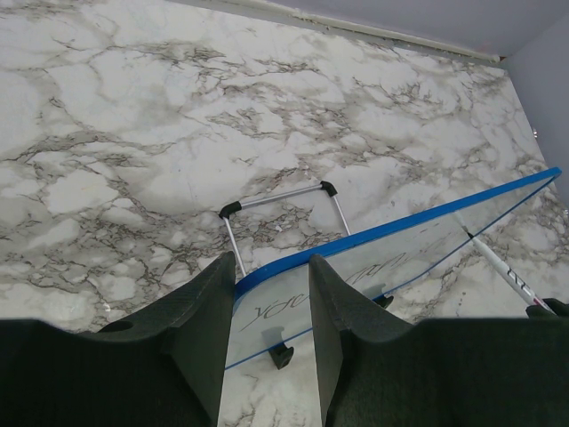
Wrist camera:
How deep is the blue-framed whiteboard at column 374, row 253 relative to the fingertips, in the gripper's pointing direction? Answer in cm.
3.4 cm
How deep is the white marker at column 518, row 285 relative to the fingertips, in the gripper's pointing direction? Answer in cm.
6.0 cm
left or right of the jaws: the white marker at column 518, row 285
Right
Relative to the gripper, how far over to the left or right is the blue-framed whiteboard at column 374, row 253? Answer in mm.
58 mm to the right
